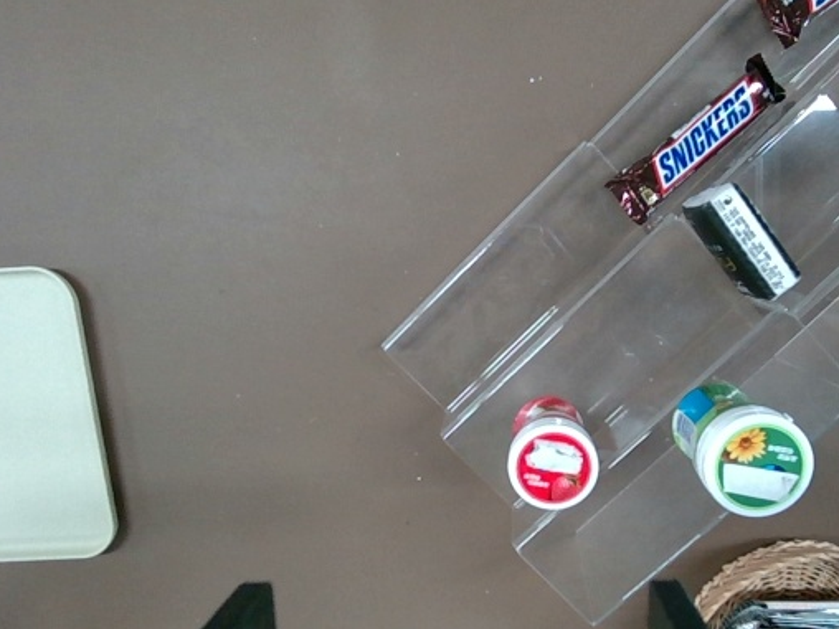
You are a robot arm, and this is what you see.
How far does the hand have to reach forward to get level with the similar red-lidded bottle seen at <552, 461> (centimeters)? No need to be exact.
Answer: 22 cm
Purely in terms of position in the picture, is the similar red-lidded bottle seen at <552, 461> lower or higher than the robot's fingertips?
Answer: higher
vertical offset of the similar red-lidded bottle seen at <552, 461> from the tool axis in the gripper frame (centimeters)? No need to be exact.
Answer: down by 3 cm
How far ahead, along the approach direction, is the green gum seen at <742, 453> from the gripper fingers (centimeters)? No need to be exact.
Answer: 16 cm
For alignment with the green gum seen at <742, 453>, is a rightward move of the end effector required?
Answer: yes
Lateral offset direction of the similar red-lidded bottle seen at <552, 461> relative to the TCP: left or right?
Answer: right
